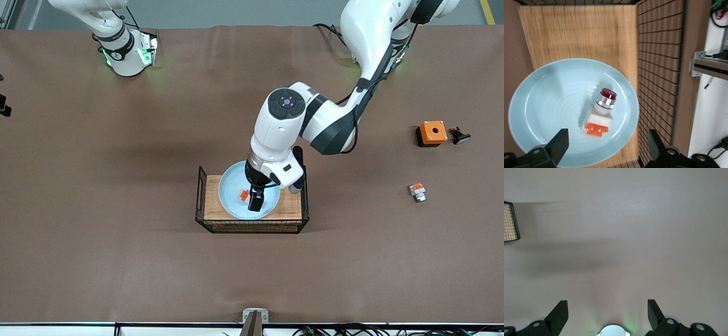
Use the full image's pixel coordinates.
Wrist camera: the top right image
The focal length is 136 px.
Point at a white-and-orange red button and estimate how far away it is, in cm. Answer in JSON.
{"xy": [599, 117], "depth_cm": 20.0}
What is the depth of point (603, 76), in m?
0.202
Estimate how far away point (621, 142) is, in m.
0.241
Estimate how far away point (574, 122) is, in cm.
22.1
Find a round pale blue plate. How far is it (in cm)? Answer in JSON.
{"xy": [546, 91], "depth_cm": 19.3}
